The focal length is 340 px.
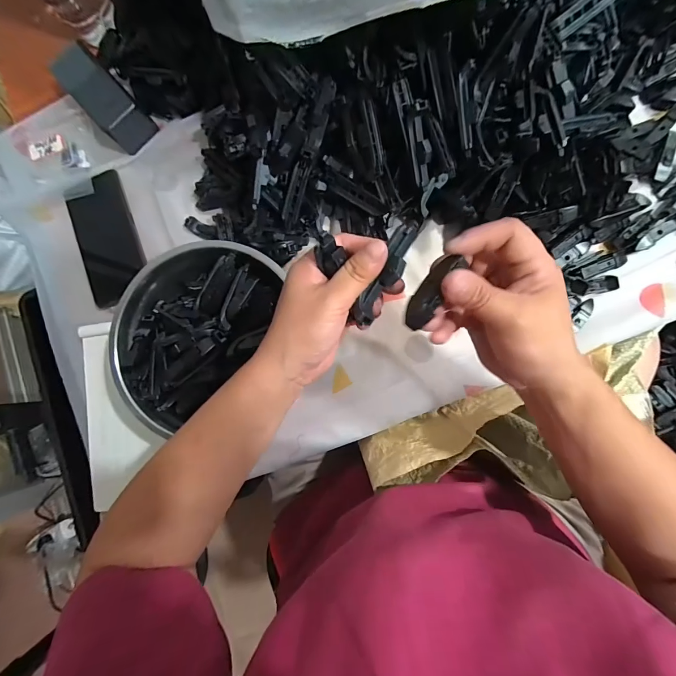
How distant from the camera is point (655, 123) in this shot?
1.161 feet

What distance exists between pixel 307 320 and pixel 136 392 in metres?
0.238

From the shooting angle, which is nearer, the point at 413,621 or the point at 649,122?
the point at 413,621

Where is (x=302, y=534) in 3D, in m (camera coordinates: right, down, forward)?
(-0.039, 0.219, 0.377)

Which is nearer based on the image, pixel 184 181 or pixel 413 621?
pixel 413 621

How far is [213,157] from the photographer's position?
0.400m

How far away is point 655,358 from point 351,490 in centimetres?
43.4

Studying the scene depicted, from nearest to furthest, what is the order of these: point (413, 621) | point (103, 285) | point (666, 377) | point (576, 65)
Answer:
point (413, 621)
point (576, 65)
point (103, 285)
point (666, 377)

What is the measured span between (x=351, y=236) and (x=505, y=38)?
22.8cm

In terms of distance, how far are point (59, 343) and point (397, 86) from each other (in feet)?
1.608

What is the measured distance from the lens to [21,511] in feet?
3.479

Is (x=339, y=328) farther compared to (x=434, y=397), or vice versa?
(x=434, y=397)

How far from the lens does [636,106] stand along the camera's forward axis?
0.365 m

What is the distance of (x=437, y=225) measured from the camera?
388 millimetres

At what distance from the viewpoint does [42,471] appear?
2.984ft

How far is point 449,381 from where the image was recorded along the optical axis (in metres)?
0.359

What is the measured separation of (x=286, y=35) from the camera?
26.8 centimetres

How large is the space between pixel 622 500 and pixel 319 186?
0.380 metres

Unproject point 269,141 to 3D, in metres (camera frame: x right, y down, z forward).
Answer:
(-0.071, -0.203, 0.349)

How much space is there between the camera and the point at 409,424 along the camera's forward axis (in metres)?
0.386

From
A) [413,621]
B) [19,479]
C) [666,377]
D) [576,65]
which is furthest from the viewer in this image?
[19,479]

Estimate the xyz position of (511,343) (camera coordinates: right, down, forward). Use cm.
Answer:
(10.6, 0.3, 20.6)

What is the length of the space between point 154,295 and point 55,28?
47.0 cm
